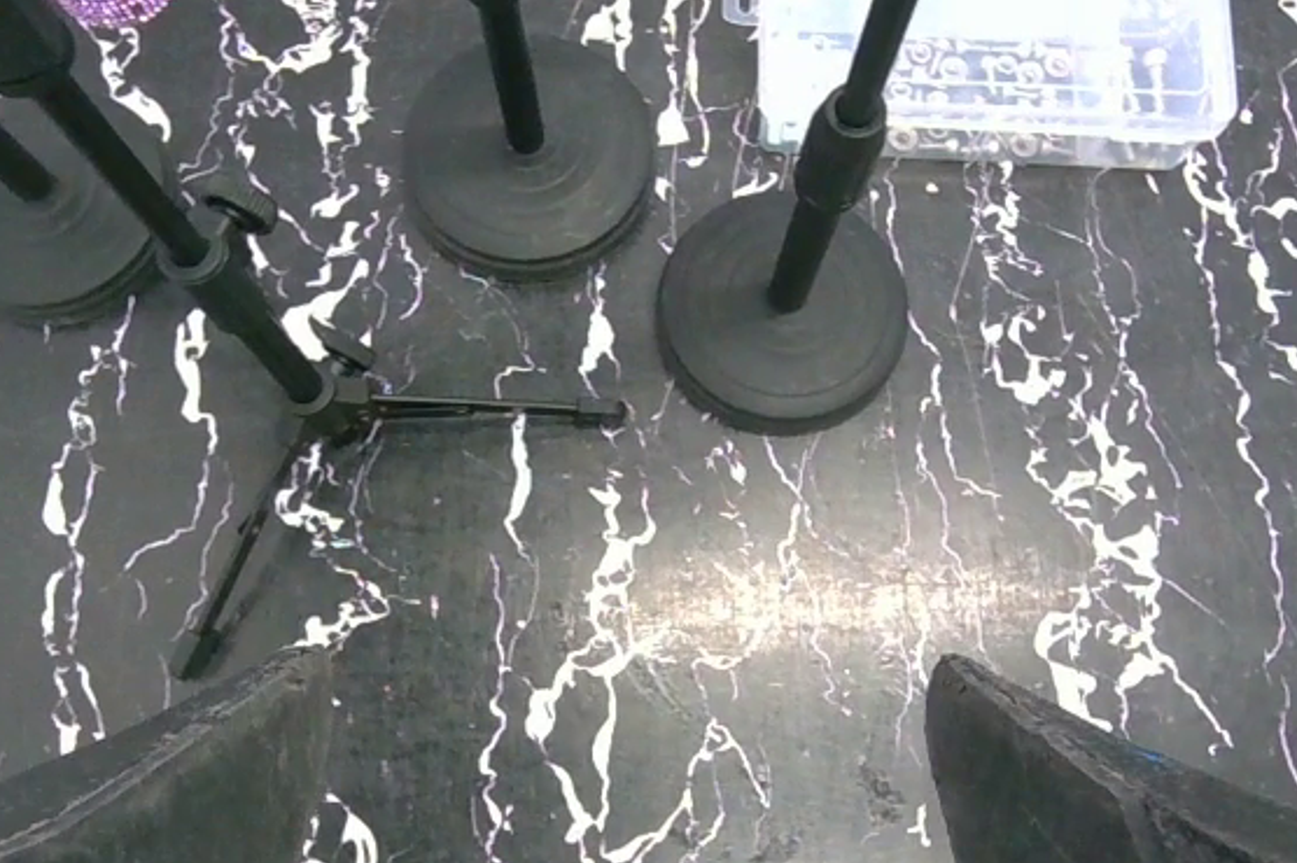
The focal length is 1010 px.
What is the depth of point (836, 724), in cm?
41.4
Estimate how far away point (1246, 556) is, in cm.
42.9
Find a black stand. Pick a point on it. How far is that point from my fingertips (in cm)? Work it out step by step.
Where the fingertips would meet: at (623, 678), depth ≈ 14.9 cm
Black stand: at (530, 173), depth ≈ 43.7 cm
Forward = object depth − fingertip depth = 43.7 − 14.9 = 28.8 cm
Right of the fingertips ≈ -4.5 cm
Down from the fingertips ≈ -18.4 cm
Distance = √(forward² + right² + down²) = √(28.8² + (-4.5)² + (-18.4)²) = 34.5 cm
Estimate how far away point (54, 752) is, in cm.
40.8
